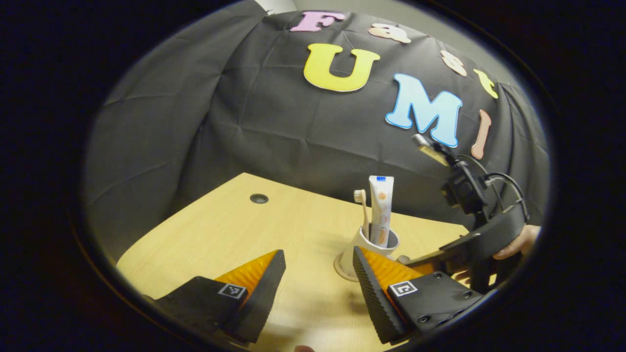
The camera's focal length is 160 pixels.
1. How far apart are the coaster seen at <341, 271> and the surface at <406, 230> in real space, point to point? Roughly is fine.
about 38 cm
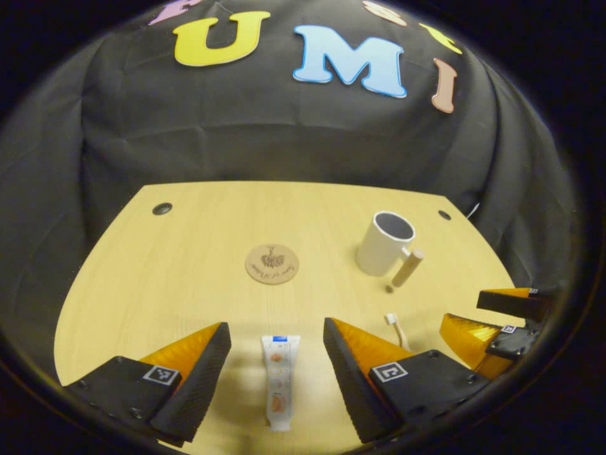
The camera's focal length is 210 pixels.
2. How far apart are the cup seen at <384, 243> and the surface at <218, 146> in real space, point to point? Roughly is fine.
about 68 cm
